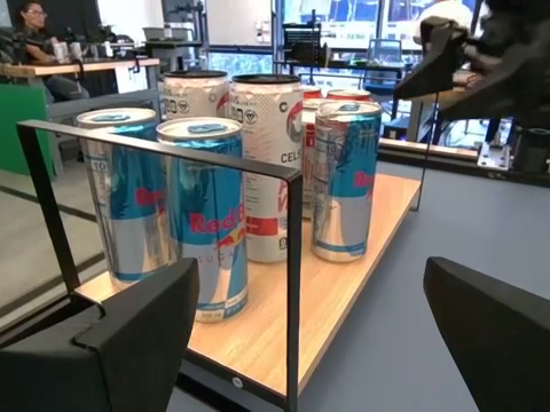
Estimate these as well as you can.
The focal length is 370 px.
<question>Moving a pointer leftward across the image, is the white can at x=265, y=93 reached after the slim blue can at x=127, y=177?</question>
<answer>no</answer>
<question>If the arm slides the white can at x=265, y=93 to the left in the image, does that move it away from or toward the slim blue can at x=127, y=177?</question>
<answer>toward</answer>
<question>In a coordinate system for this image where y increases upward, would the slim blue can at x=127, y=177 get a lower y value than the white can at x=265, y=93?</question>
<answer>yes</answer>
